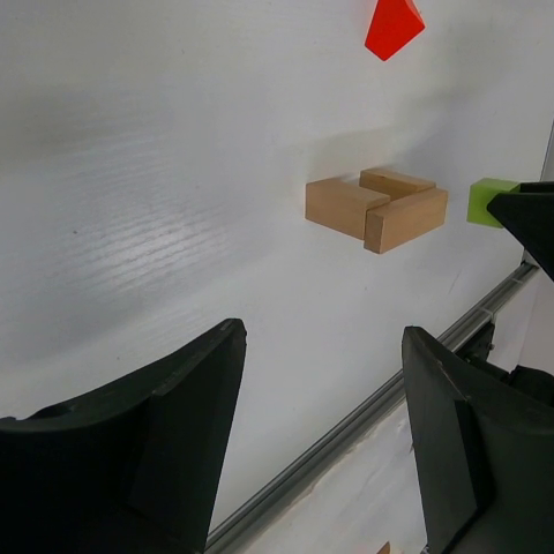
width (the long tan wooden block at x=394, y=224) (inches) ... 1
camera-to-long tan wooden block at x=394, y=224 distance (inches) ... 11
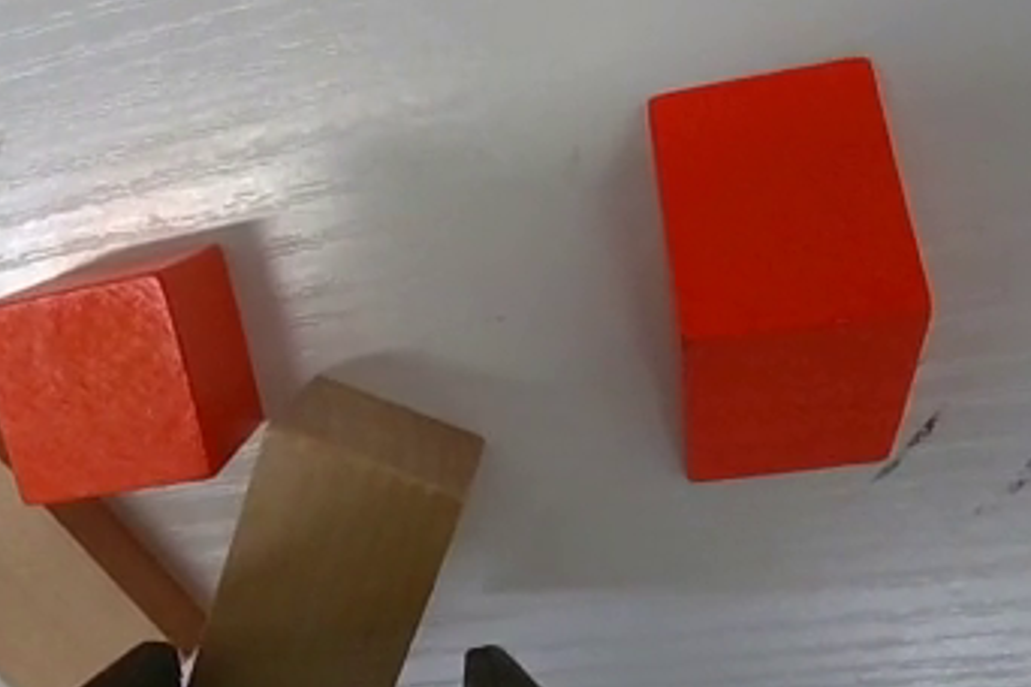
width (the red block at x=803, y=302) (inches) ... 1
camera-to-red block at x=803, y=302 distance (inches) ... 5
